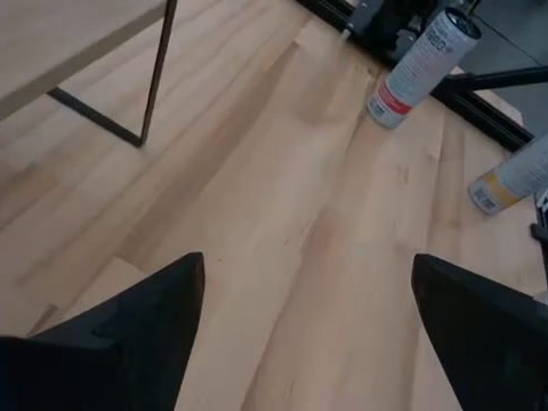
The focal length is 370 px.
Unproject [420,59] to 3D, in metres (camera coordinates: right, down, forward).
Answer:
(0.180, -0.178, 0.448)

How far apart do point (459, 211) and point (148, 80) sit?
42.2 cm

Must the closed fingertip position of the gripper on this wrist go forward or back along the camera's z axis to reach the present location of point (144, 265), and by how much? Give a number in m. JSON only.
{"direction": "forward", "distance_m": 0.178}

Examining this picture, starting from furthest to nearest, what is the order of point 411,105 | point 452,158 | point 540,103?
1. point 540,103
2. point 452,158
3. point 411,105

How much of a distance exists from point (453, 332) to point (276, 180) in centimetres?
31.2

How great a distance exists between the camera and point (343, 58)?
0.584 metres

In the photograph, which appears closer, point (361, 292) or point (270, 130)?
point (361, 292)

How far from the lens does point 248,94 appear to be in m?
0.443

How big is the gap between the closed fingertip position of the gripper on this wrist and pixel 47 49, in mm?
160

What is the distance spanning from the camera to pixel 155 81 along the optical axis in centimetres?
28.6

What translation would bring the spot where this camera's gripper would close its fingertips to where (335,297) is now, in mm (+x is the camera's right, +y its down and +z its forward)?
(44, 66, 234)

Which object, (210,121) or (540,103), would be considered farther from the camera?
(540,103)

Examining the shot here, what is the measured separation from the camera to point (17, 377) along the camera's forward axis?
0.040 metres

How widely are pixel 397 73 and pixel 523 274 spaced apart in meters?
0.317

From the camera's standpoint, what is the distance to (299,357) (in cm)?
29.8

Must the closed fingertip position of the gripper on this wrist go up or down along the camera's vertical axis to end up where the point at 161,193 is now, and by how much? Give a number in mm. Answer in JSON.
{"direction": "up", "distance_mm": 31}

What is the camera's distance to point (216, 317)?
0.944 ft

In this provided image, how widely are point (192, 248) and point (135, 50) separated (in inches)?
9.38

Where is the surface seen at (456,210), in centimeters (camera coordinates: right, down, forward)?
(24.7, 0.7, 49.4)

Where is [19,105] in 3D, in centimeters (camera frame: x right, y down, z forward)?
(-10.9, -4.3, 16.0)

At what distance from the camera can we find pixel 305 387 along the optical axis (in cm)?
28.7

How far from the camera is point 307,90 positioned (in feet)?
1.633

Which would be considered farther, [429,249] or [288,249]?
[429,249]

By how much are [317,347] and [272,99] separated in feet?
0.959

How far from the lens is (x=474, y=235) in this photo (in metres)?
0.481

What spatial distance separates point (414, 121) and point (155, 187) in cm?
42.5

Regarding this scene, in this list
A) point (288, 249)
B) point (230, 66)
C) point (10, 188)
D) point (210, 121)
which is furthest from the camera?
point (230, 66)
